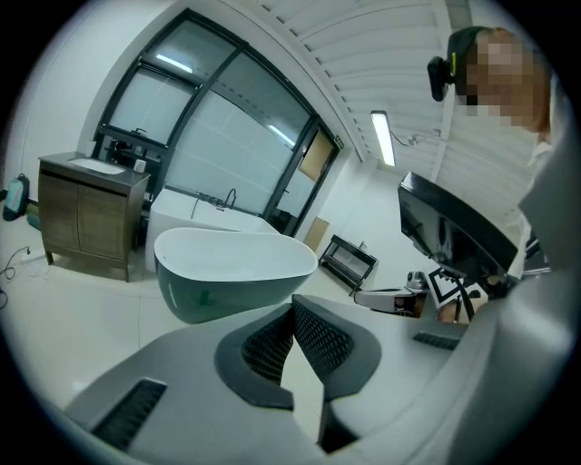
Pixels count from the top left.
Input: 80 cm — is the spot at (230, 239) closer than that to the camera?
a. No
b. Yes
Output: a
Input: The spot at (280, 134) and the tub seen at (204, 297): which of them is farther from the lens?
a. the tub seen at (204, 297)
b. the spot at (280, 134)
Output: b
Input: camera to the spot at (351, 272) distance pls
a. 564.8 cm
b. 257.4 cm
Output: b
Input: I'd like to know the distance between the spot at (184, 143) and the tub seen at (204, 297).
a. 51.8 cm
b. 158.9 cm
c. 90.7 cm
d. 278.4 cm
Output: b
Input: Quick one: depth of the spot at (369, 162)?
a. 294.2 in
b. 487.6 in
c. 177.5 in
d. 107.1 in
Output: d
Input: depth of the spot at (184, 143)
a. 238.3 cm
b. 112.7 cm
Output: b
